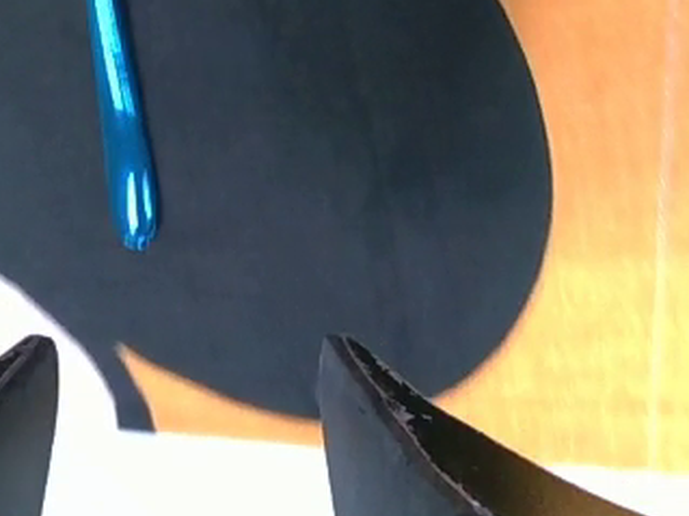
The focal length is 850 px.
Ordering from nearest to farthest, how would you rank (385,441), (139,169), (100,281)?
(385,441)
(139,169)
(100,281)

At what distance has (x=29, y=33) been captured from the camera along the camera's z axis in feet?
0.53

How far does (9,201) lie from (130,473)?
106mm

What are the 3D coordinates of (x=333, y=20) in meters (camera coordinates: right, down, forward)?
(-0.002, -0.042, 0.148)

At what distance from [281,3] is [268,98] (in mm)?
20

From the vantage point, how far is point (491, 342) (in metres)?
0.19

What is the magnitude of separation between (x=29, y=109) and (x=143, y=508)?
0.15 m

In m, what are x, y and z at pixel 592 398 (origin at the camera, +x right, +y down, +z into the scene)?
(0.053, 0.030, 0.196)

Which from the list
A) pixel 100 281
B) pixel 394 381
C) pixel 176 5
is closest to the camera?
pixel 394 381

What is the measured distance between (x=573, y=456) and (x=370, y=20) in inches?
4.62

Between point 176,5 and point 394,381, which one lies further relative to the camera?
point 176,5

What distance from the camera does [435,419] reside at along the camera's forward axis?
0.353 feet

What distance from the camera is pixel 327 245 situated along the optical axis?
0.18m

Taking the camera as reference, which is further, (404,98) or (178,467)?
(178,467)

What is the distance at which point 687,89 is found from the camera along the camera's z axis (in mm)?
146

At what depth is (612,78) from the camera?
14.7 cm

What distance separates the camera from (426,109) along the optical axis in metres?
0.16

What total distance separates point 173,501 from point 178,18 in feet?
0.55

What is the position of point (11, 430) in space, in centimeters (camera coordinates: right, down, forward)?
(-4.3, 2.3, 10.6)

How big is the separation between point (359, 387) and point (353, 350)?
0.02 metres

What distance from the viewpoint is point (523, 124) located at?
0.15 m

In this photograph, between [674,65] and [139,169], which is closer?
[674,65]

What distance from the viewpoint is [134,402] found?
0.23m
